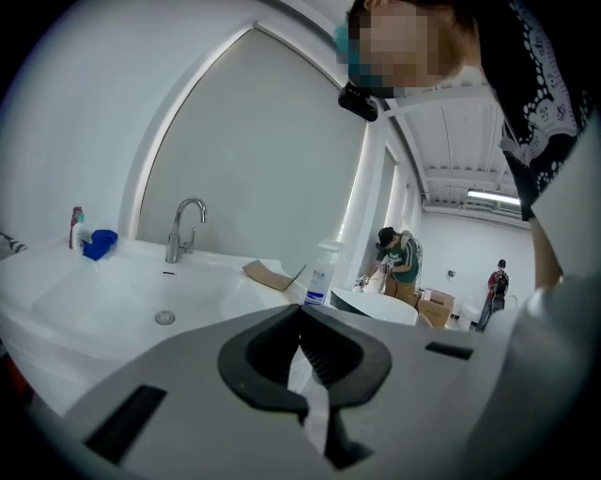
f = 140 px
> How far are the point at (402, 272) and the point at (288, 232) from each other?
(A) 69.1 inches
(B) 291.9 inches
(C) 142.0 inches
A
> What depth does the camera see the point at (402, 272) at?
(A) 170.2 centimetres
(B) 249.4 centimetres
A
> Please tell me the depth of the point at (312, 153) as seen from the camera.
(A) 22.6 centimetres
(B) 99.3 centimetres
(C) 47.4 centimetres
B
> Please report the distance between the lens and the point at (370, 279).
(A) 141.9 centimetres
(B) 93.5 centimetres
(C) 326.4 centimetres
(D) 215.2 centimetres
D
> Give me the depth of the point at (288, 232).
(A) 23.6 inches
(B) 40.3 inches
B
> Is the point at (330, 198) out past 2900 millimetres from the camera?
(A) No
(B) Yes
A
